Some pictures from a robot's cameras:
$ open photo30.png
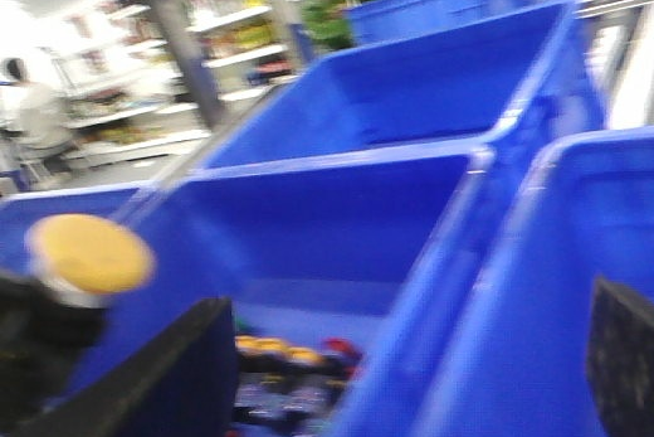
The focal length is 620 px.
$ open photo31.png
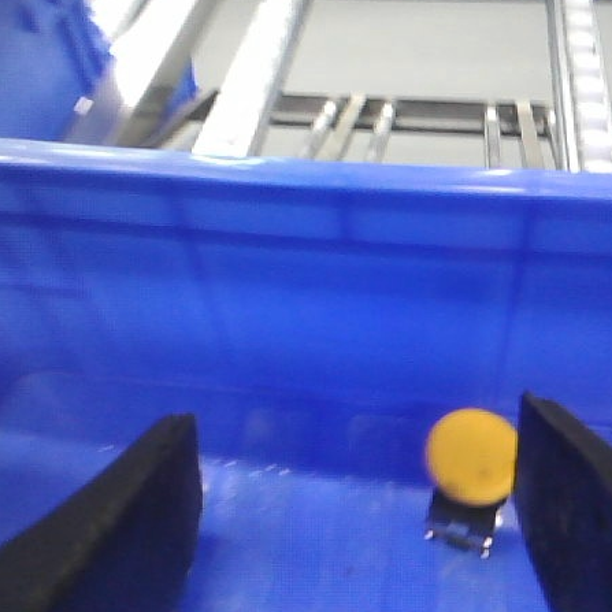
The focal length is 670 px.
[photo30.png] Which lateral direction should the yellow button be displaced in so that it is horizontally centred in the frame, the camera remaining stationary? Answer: right
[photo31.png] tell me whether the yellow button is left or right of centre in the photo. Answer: right
